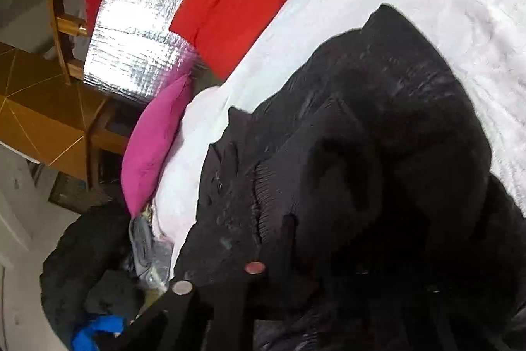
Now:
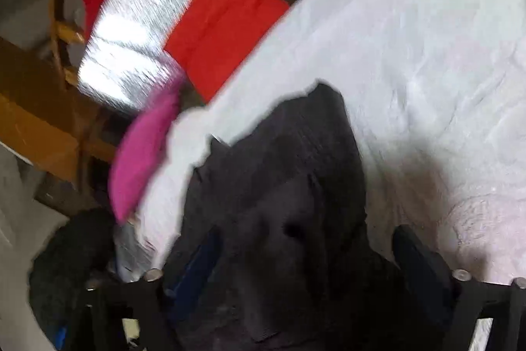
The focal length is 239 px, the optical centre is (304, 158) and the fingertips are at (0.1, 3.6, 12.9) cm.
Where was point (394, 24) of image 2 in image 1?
out of view
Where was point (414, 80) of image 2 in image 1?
[494, 9]
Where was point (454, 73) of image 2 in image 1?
out of view
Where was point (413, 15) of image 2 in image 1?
out of view
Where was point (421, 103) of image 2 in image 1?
[511, 31]
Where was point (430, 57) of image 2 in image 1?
out of view
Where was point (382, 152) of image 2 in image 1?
[477, 87]
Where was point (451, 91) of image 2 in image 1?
out of view
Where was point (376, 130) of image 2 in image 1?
[461, 63]
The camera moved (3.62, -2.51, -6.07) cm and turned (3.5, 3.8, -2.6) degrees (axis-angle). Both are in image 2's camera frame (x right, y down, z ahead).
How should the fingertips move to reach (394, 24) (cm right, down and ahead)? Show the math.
Same point in image 1: out of view, so can't triangulate
Depth ≈ 21.2 cm
Right of the camera ≈ 9.5 cm
Down from the camera ≈ -14.2 cm
Offset = (right, down, depth) - fingertips = (9.5, -14.2, 21.2) - (0.1, 3.6, 12.9) = (9.4, -17.8, 8.3) cm
Would the fingertips close on that exact spot? no
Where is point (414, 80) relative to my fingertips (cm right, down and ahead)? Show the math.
Same point in image 1: (494, 9)
Lens distortion: too large to triangulate
Depth ≈ 17.3 cm
Right of the camera ≈ 9.0 cm
Down from the camera ≈ -6.3 cm
Offset = (right, down, depth) - fingertips = (9.0, -6.3, 17.3) - (0.1, 3.6, 12.9) = (8.9, -9.9, 4.4) cm
Would the fingertips close on that exact spot? no
